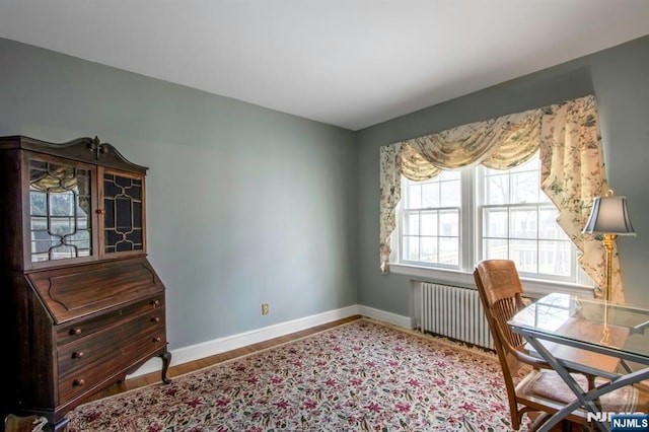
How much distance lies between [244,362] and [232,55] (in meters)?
2.68

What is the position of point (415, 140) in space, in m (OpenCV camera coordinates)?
(1.06, -0.88, 3.52)

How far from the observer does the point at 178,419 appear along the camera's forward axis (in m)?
2.02

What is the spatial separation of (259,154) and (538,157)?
2726 mm

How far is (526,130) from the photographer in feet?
8.70

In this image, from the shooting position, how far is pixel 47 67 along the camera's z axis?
2248mm

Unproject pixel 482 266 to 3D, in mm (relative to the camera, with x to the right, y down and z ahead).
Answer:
(956, 304, 1823)

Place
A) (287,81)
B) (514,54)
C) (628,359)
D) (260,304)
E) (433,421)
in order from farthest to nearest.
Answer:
(260,304)
(287,81)
(514,54)
(433,421)
(628,359)

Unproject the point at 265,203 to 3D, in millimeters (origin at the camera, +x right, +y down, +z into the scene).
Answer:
(-678, -145, 3438)

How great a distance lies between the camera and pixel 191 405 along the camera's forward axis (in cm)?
217

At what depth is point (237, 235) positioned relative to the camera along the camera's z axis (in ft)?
10.6

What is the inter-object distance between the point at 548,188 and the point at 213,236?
307cm

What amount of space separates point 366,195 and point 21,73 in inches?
138

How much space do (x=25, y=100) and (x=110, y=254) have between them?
1.25m

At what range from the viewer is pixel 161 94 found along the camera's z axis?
2.77 meters

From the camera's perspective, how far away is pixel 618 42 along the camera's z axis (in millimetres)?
2205

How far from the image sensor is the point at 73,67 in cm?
235

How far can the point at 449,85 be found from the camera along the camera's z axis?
2.90 meters

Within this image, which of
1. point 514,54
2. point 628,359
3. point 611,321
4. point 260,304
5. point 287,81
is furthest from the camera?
point 260,304

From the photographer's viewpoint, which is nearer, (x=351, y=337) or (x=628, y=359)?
(x=628, y=359)

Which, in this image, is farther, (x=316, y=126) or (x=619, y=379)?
(x=316, y=126)

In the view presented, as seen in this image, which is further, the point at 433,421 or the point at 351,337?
the point at 351,337

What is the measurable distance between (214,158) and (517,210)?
9.93 ft
